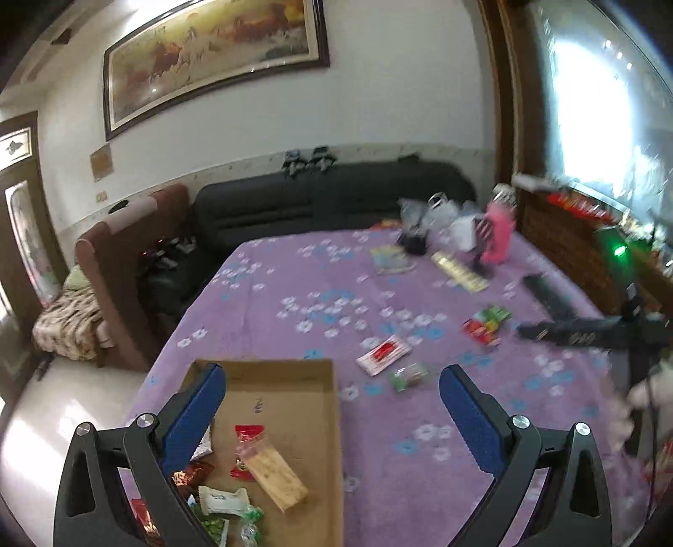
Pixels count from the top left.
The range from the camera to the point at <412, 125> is 1.39 m.
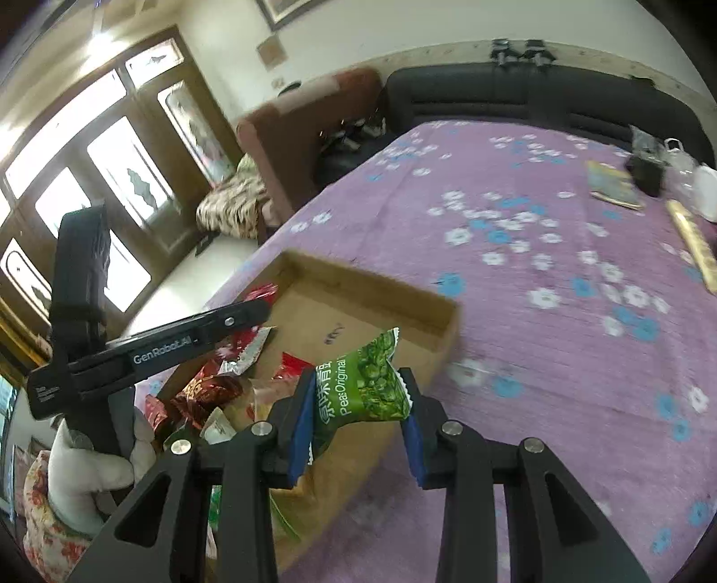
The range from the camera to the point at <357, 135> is 1.21 m.
